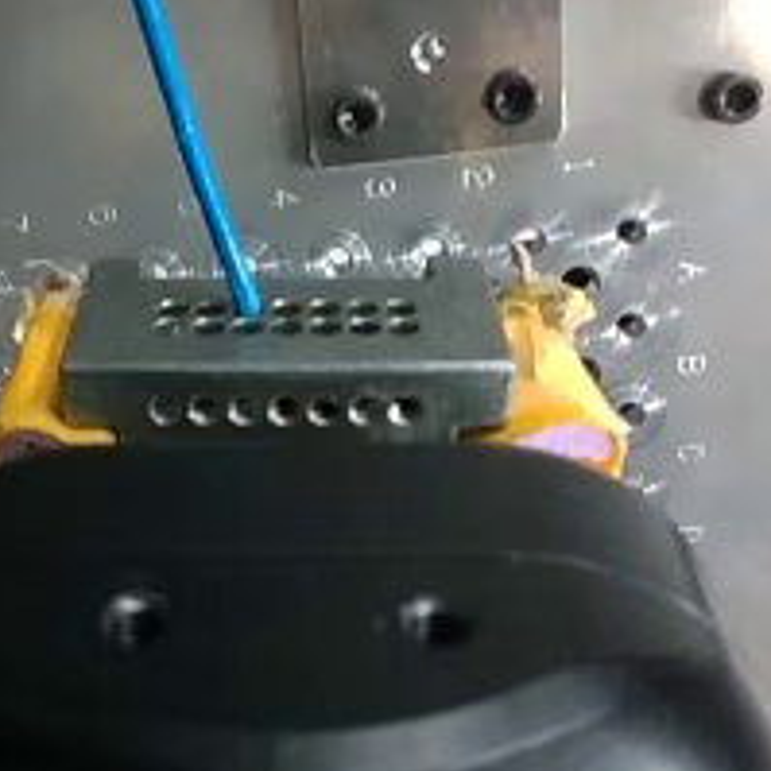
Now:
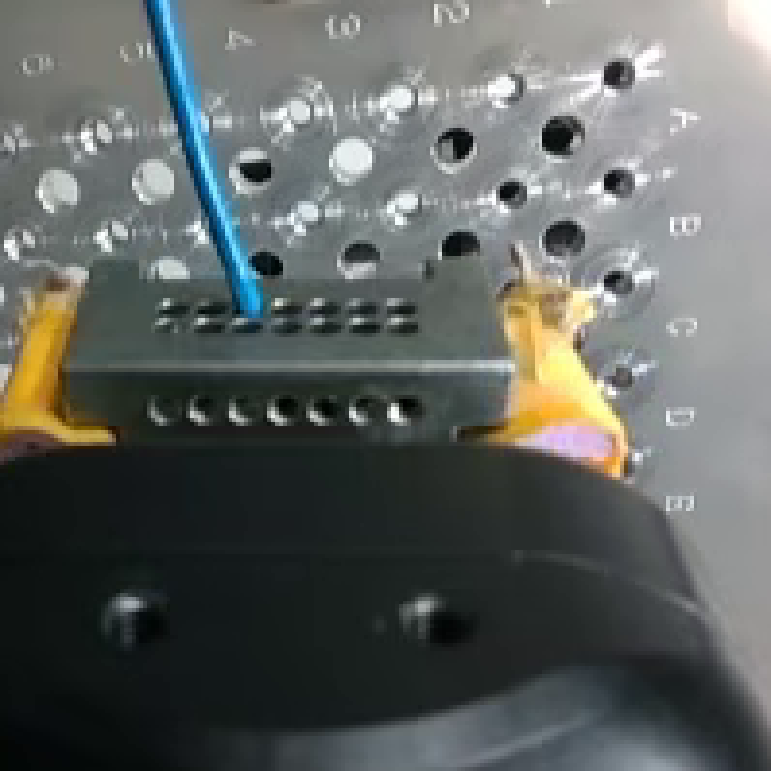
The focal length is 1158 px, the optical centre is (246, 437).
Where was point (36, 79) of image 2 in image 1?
[101, 228]
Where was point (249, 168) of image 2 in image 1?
hidden
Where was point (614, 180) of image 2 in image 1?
[626, 322]
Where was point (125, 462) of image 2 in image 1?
on the gripper
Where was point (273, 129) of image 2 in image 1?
[315, 273]
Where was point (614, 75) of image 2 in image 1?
[626, 231]
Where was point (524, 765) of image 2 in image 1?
on the gripper
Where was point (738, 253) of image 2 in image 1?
[741, 387]
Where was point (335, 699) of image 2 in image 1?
on the gripper
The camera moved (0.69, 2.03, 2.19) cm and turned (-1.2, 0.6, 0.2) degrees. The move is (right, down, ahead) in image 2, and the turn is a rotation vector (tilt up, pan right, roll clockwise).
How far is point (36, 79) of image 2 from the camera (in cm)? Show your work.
In image 1: (101, 228)
Lens distortion: small
With the camera's turn undone = (101, 228) rotated by (1.2, -0.6, -0.2) degrees = (87, 203)
Shift in y = 203 - 79 = 124 px
Pixels from centre = 203 - 437 = -234 px
Depth = (focal length * move down - pixels from centre * move ahead) / shift = (1158 * 2.03 - (-234) * 2.19) / 124 = (2350.74 - (-512.46)) / 124 = 2863.2 / 124 = 23.1 cm
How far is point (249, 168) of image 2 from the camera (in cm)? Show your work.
In image 1: hidden, so can't triangulate
Depth ≈ 23.9 cm
